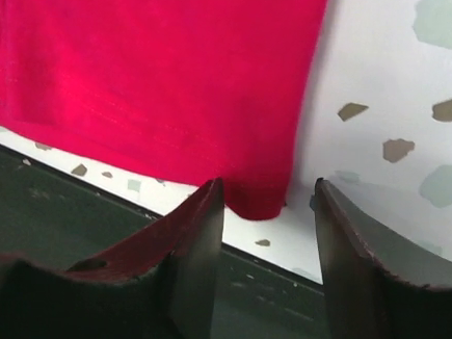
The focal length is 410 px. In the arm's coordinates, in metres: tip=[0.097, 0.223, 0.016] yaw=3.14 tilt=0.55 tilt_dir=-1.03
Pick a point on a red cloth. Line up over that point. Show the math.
Red cloth: pixel (131, 25)
Where the gripper would land: (272, 183)
Offset right in the picture ≈ -0.050 m
Offset up in the picture ≈ 0.056 m
Picture right, in the arm's axes = (cos(yaw), sin(yaw)) = (cos(3.14), sin(3.14)) = (-1.000, 0.002)
Picture up, in the arm's axes = (-sin(yaw), cos(yaw)) = (-0.002, -1.000)
Move = offset right × picture right + offset up × picture up = -0.050 × (-1.000, 0.002) + 0.056 × (-0.002, -1.000) = (0.050, -0.056) m
New position = tip + move = (0.097, 0.223) + (0.050, -0.056) = (0.147, 0.167) m
Length of the move = √(0.050² + (-0.056)²) = 0.075 m
Already lined up (within 0.02 m)? 0.075 ≥ 0.02, so no
